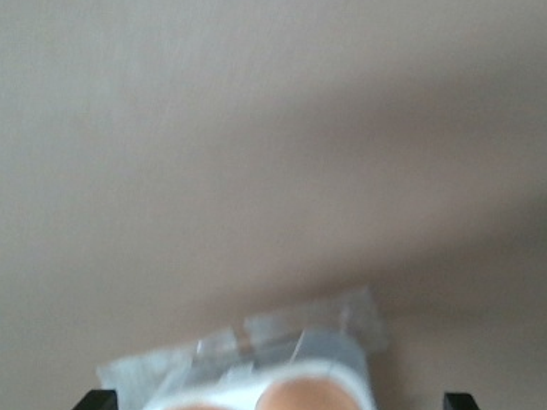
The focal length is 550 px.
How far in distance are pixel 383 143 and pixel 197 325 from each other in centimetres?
11.2

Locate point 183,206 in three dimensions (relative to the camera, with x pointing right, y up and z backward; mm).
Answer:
(-37, -1, -232)

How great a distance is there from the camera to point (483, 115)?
0.206 meters

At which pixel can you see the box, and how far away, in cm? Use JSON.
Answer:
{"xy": [236, 389], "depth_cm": 21.7}

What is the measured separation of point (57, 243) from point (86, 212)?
20 millimetres

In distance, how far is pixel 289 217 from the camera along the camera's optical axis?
0.743ft

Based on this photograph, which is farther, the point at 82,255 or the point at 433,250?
the point at 82,255

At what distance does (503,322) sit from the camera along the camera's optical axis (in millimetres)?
224

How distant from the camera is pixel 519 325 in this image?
0.224 m

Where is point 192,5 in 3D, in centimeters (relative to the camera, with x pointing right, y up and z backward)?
(-3.0, 7.6, -21.2)

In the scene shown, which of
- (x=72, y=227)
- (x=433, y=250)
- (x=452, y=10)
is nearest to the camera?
(x=452, y=10)

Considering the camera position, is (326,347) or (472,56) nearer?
(472,56)

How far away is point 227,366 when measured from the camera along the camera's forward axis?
23.7cm

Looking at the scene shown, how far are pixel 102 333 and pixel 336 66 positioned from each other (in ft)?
0.505

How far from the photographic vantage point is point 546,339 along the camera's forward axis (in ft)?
0.734

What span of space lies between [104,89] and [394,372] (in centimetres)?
16.8

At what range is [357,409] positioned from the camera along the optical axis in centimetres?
20.7

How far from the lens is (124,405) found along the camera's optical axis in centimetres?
25.9
